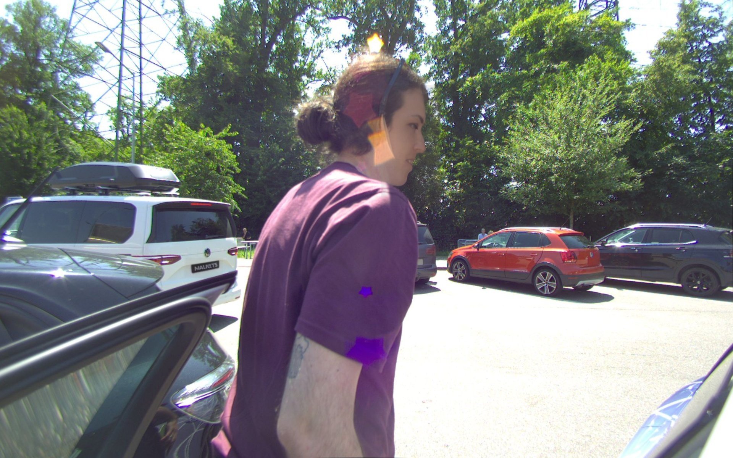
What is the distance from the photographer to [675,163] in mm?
19297

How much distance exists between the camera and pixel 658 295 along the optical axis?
8179 millimetres

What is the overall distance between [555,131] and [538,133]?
7.75 feet

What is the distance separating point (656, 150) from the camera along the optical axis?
20.0 meters

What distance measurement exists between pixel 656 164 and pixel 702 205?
9.63ft

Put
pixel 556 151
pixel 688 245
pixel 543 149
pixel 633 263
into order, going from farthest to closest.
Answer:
pixel 543 149 → pixel 556 151 → pixel 633 263 → pixel 688 245

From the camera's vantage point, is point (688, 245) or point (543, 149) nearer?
point (688, 245)

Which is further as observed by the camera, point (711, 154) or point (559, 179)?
point (711, 154)

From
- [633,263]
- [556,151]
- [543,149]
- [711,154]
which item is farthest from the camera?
[711,154]

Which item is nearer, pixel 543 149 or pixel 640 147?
pixel 543 149

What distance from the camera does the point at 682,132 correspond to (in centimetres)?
2122

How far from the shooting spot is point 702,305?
283 inches

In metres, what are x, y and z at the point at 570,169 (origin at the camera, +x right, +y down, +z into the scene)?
(9.02, -2.29, 16.36)

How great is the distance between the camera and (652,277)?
9.11m

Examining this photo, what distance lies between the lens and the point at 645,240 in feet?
30.5

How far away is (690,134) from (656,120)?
5.92 feet

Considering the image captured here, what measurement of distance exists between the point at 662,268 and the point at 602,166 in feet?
24.9

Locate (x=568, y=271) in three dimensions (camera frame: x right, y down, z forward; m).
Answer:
(4.30, 0.94, 7.89)

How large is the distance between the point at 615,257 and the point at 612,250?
18 centimetres

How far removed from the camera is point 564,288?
318 inches

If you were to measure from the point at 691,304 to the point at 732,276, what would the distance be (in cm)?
172

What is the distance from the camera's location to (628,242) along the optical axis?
9.45 meters

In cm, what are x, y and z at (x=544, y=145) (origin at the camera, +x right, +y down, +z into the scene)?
(887, -371, 1838)
